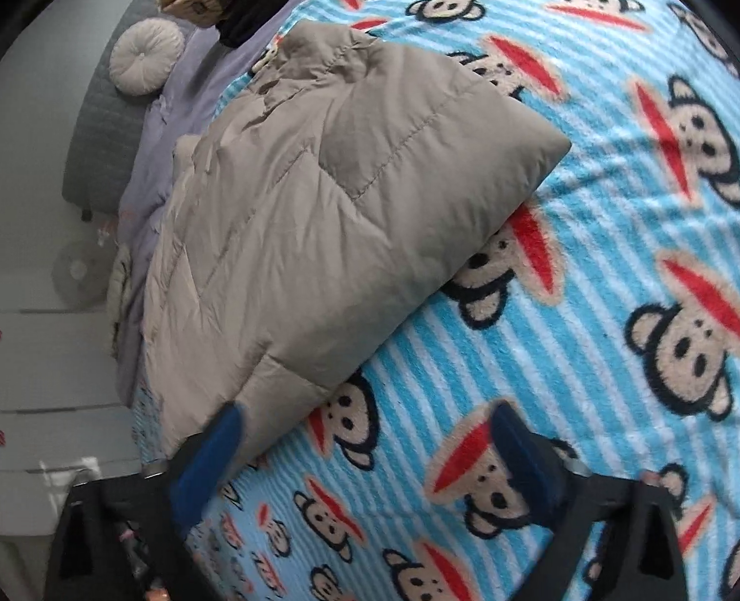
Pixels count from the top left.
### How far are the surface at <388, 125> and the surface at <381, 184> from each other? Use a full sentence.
The surface at <388, 125> and the surface at <381, 184> sit about 3.0 centimeters from each other.

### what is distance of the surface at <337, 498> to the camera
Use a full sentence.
The surface at <337, 498> appears at a camera distance of 19.9 centimeters.

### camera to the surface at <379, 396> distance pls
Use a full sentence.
From the look of it, the surface at <379, 396> is 17.8 centimeters from the camera.

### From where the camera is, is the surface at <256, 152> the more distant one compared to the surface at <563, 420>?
Yes.

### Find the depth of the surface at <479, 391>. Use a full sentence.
The surface at <479, 391> is at a depth of 14.0 centimeters.

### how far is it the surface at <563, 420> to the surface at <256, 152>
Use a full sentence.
A string stretched from the surface at <563, 420> to the surface at <256, 152> would measure 22.2 centimeters.

